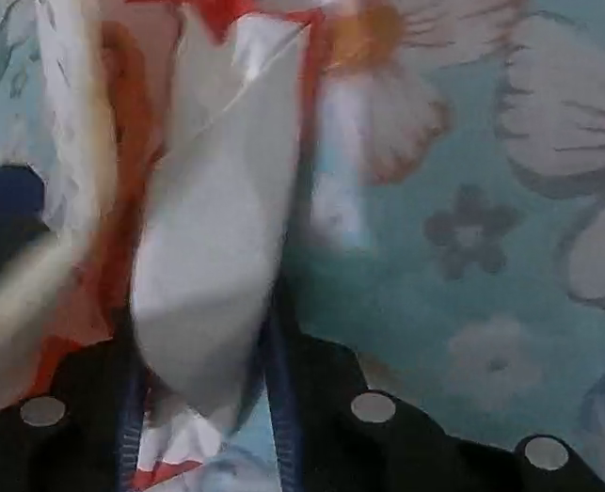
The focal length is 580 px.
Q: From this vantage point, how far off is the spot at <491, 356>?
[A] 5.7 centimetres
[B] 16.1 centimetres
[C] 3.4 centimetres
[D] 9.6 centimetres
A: D
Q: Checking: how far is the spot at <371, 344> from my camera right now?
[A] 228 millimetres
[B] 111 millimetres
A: B
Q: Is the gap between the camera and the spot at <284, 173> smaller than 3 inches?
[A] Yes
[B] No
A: B
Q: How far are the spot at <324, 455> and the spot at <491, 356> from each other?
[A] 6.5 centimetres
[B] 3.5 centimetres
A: B
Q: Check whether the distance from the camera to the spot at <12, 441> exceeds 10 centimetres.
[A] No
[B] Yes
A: A
